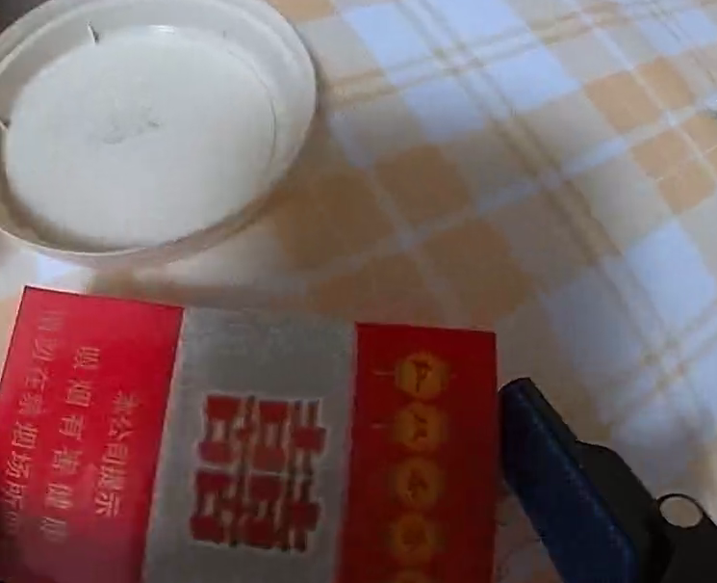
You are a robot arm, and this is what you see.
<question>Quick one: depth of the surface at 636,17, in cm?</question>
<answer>Around 19.2 cm.</answer>
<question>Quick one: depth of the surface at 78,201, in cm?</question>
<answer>Around 13.2 cm.</answer>
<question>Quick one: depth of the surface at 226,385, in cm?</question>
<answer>Around 9.7 cm.</answer>
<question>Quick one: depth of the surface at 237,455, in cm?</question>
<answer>Around 9.2 cm.</answer>
